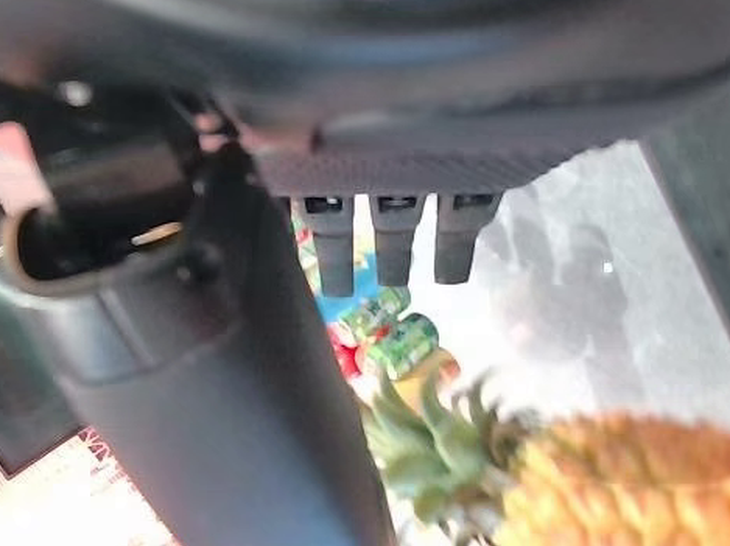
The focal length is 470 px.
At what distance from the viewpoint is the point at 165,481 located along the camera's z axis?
0.208 ft

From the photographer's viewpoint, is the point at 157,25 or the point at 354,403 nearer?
the point at 157,25

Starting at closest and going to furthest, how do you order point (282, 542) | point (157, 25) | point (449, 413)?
1. point (157, 25)
2. point (282, 542)
3. point (449, 413)

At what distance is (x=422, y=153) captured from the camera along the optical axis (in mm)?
68

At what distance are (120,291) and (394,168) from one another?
4.4 centimetres

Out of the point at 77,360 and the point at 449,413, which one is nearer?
the point at 77,360

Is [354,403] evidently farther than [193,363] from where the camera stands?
Yes

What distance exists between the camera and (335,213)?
0.456ft

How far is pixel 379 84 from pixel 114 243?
0.121 ft

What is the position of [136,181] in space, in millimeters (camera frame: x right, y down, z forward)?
(-26, -10, 53)

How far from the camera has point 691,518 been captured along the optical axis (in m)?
0.137

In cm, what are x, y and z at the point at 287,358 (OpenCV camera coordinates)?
(-1.1, 1.2, 6.4)

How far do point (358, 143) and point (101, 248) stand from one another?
36 millimetres

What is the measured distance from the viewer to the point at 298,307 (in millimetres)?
67

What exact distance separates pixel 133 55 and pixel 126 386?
3.6 centimetres

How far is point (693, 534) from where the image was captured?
135mm

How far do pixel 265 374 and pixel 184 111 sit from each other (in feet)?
0.108

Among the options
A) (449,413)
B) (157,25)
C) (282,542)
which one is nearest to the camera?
(157,25)

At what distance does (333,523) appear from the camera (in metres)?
0.073

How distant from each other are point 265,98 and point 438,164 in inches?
1.13

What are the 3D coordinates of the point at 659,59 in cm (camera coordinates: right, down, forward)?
(3.1, -2.2, 5.3)

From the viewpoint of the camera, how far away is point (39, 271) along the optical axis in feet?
0.175

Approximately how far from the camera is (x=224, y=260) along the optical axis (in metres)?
0.056
